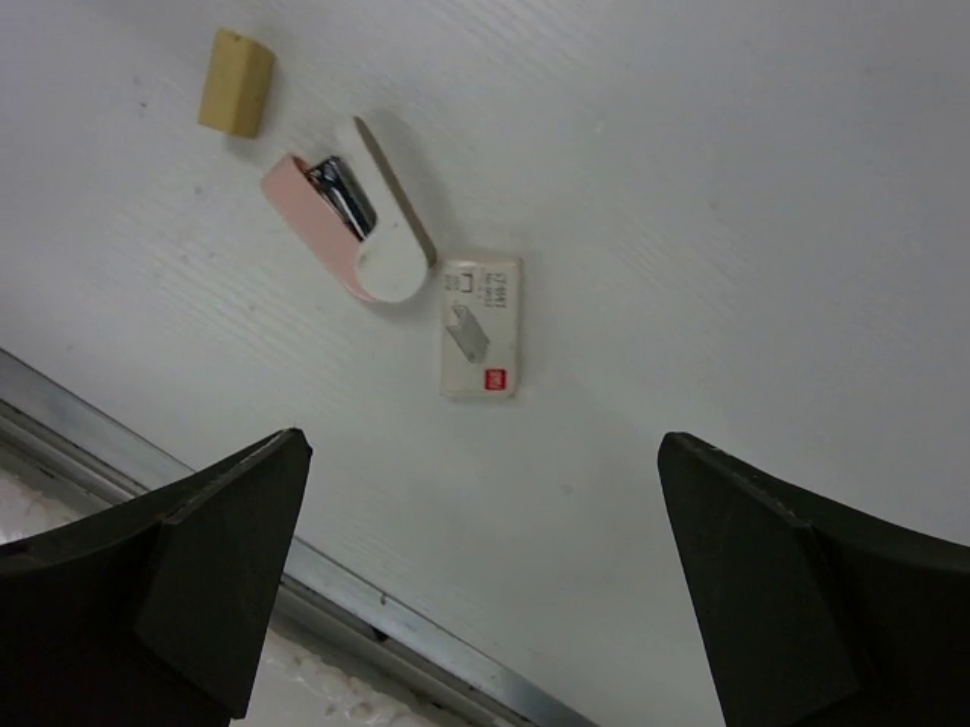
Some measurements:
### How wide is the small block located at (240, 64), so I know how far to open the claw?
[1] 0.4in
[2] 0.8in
2

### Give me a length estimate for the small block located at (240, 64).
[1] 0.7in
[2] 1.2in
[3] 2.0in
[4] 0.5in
2

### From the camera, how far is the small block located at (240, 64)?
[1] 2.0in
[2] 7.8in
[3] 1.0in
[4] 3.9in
2

